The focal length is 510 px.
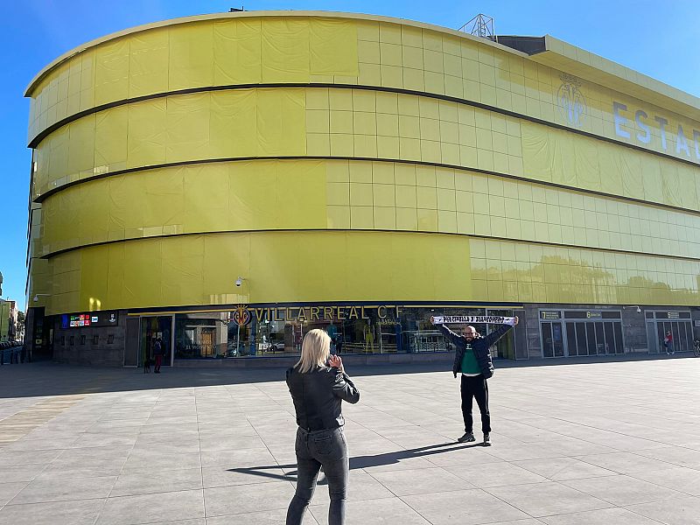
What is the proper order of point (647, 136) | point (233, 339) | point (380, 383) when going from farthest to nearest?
point (647, 136), point (233, 339), point (380, 383)

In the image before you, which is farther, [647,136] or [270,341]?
[647,136]

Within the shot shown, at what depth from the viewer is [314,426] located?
4008mm

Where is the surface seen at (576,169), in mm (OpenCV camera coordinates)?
(16770, -6909, 37688)

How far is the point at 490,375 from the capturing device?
8.61m

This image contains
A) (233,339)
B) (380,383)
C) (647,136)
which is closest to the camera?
(380,383)

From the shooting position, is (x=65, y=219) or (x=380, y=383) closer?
(x=380, y=383)

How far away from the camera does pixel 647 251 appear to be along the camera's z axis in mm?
41250

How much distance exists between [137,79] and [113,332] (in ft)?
51.0

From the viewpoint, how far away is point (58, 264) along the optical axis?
35.1 meters

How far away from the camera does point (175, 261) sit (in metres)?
29.6

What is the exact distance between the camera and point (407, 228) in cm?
3059

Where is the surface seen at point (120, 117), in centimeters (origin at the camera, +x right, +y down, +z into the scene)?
(-1420, -895, 3142)

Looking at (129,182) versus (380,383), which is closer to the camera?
(380,383)

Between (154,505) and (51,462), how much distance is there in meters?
3.10

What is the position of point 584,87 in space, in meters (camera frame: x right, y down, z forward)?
(17.97, -13.35, 38.88)

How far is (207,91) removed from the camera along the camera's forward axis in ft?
98.8

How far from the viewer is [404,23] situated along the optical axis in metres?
31.5

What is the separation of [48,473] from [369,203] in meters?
24.5

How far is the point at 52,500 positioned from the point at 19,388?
1564cm

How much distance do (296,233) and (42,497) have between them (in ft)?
78.3

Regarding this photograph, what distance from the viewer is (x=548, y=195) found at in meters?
36.2

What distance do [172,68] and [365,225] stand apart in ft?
49.1
